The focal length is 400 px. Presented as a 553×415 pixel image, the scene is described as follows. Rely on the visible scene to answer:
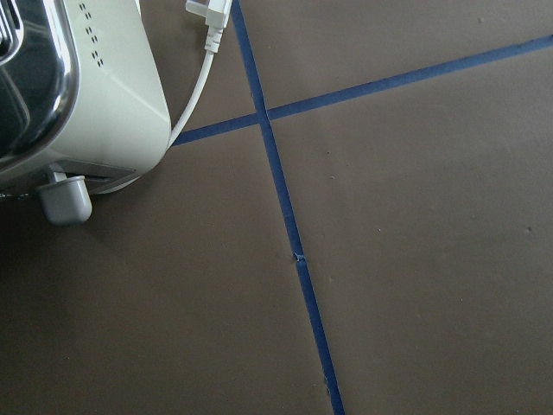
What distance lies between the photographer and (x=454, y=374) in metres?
0.369

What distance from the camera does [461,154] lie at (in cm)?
36.2

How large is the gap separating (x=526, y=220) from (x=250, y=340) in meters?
0.274

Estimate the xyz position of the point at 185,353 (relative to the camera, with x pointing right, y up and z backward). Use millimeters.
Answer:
(-85, -134, -375)

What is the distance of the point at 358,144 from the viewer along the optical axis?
0.363 meters

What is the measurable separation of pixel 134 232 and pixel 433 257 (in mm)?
275

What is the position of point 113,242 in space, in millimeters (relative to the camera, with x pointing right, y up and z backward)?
(-151, -30, -373)

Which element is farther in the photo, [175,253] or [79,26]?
[175,253]

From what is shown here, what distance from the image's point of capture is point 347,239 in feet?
1.207

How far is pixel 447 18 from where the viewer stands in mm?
356

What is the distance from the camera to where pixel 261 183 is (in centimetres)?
36.7

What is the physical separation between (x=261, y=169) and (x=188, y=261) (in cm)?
10.8

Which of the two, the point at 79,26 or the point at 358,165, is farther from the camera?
the point at 358,165

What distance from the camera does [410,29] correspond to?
0.357 metres

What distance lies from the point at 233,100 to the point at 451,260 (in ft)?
0.805

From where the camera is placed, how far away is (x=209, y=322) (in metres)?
0.373

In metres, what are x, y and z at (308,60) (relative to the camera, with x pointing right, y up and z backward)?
(0.028, 0.134, -0.361)

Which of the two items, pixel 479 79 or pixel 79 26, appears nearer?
pixel 79 26

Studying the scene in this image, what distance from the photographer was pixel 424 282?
367 mm

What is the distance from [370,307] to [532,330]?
0.150 metres

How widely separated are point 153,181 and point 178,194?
26mm
